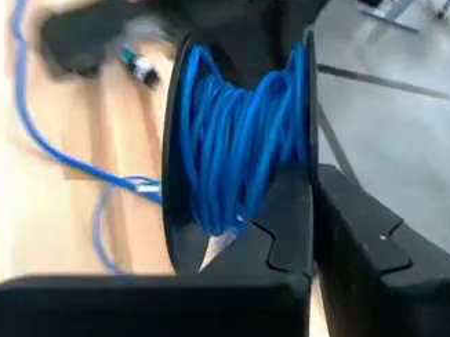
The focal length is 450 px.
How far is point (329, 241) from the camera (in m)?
0.083
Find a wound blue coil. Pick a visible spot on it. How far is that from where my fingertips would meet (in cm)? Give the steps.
Where the fingertips would meet: pixel (310, 185), depth: about 10.9 cm
Wound blue coil: pixel (235, 141), depth: about 10.9 cm
Forward = object depth - fingertip depth = 10.9 - 10.9 = 0.0 cm
Right of the fingertips: about -1.8 cm
Down from the fingertips: about -1.1 cm
Distance = sqrt(forward^2 + right^2 + down^2) = sqrt(0.0^2 + (-1.8)^2 + (-1.1)^2) = 2.1 cm
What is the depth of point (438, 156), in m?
2.412
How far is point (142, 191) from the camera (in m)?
0.362
